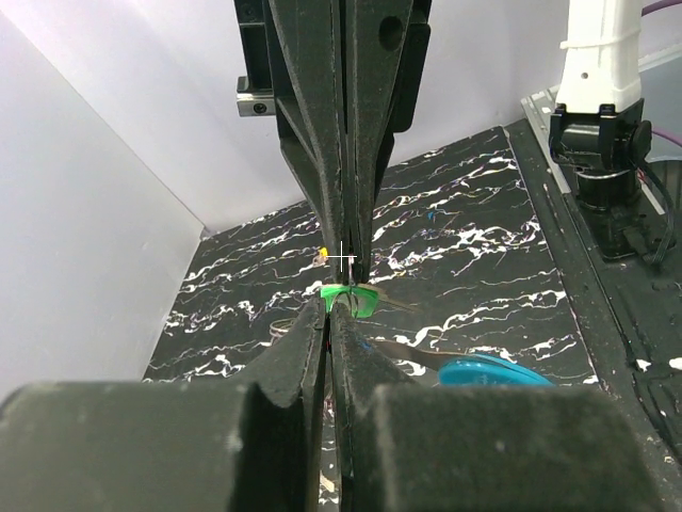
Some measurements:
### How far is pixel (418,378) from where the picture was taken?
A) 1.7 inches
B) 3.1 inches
B) 3.1 inches

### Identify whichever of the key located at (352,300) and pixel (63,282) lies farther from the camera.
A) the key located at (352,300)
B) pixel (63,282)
B) pixel (63,282)

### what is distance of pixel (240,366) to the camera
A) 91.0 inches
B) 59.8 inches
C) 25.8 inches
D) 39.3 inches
C) 25.8 inches

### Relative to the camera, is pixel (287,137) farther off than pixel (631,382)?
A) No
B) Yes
A) No

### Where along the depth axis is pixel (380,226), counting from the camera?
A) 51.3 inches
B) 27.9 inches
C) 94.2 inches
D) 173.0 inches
B) 27.9 inches

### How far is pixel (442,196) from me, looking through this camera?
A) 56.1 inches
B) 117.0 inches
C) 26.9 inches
C) 26.9 inches

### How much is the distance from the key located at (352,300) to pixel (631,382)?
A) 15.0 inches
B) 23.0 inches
A) 15.0 inches

